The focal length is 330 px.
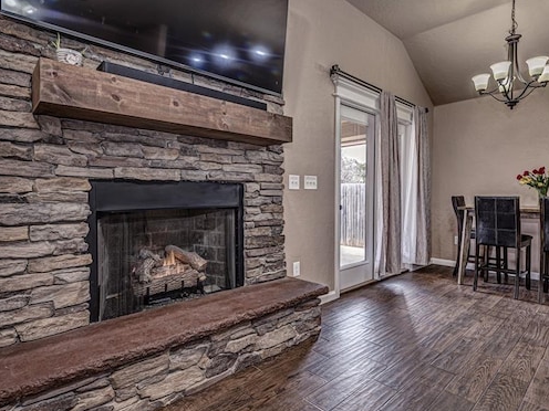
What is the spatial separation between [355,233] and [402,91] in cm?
198

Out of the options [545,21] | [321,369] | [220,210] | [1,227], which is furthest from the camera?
[545,21]

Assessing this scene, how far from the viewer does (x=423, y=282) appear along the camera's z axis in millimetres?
3944

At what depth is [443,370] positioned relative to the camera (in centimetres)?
198

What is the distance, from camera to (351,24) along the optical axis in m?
3.44

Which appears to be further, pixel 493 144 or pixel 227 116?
pixel 493 144

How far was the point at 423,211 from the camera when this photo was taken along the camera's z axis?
14.4 feet

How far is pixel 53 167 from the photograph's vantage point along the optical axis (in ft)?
5.58

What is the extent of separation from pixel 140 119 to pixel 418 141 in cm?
371

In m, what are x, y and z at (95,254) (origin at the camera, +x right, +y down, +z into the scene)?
(-0.98, 0.27, 1.85)

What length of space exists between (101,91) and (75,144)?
14.3 inches

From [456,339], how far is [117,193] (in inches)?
98.6

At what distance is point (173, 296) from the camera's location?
7.73ft

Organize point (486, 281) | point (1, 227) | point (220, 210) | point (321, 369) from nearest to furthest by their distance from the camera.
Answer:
1. point (1, 227)
2. point (321, 369)
3. point (220, 210)
4. point (486, 281)

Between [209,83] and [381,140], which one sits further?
[381,140]

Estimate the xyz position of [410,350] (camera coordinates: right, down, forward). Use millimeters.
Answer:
(914, 977, 2231)

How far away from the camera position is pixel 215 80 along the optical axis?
233 cm

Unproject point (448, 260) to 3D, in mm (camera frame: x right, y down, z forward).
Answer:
(2558, 799, 4816)

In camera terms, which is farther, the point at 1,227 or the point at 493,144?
the point at 493,144

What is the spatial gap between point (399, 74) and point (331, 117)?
1.60 m

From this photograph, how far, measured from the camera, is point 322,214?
10.4ft

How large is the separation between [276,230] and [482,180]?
337 cm

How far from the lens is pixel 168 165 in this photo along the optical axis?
2118 millimetres
